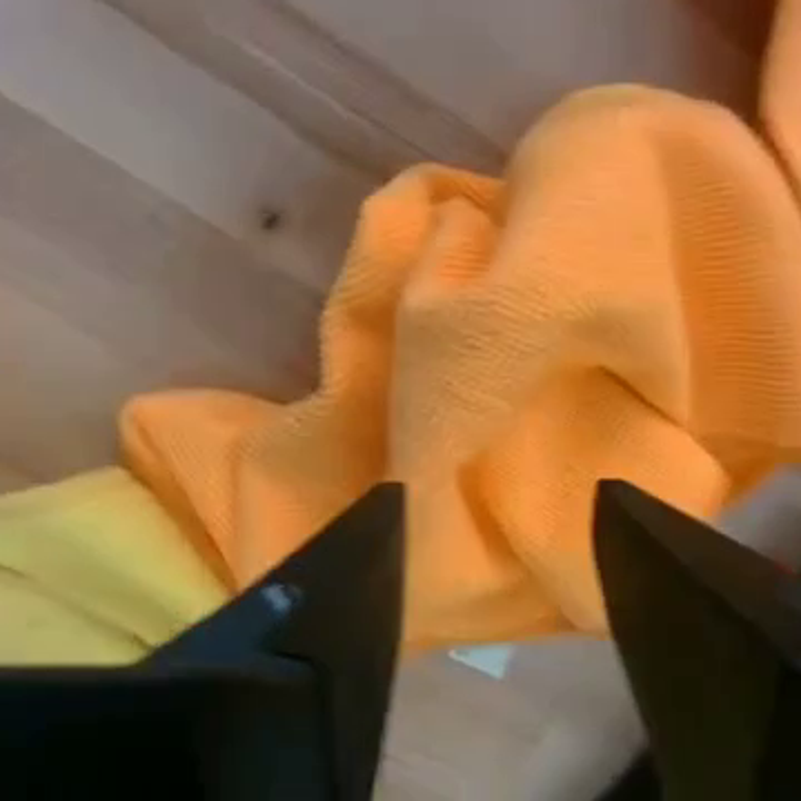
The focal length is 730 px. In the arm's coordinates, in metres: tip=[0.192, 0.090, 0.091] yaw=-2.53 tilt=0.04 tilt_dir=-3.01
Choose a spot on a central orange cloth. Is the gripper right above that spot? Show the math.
Central orange cloth: pixel (584, 323)
Going straight down, the gripper lands at: (496, 418)
Offset right in the image ≈ 0.015 m
Offset up in the image ≈ 0.020 m
Image right, in the arm's axes = (cos(yaw), sin(yaw)) = (cos(-2.53), sin(-2.53)) = (-0.819, -0.574)
Image up, in the arm's axes = (-sin(yaw), cos(yaw)) = (0.574, -0.819)
Move = offset right × image right + offset up × image up = 0.015 × (-0.819, -0.574) + 0.020 × (0.574, -0.819) = (-0.001, -0.025) m
New position = tip + move = (0.192, 0.090) + (-0.001, -0.025) = (0.191, 0.065) m
Length of the move = √((-0.001)² + (-0.025)²) = 0.025 m
Lined up (within 0.02 m)? 0.025 ≥ 0.02, so no
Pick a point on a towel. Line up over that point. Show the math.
Towel: pixel (50, 575)
Going straight down, the gripper lands at: (496, 418)
Offset right in the image ≈ -0.118 m
Offset up in the image ≈ -0.062 m
Image right, in the arm's axes = (cos(yaw), sin(yaw)) = (cos(-2.53), sin(-2.53)) = (-0.819, -0.574)
Image up, in the arm's axes = (-sin(yaw), cos(yaw)) = (0.574, -0.819)
Move = offset right × image right + offset up × image up = -0.118 × (-0.819, -0.574) + (-0.062) × (0.574, -0.819) = (0.061, 0.119) m
New position = tip + move = (0.192, 0.090) + (0.061, 0.119) = (0.253, 0.209) m
Length of the move = √(0.061² + 0.119²) = 0.134 m
Lined up already (within 0.02 m)? 0.134 ≥ 0.02, so no
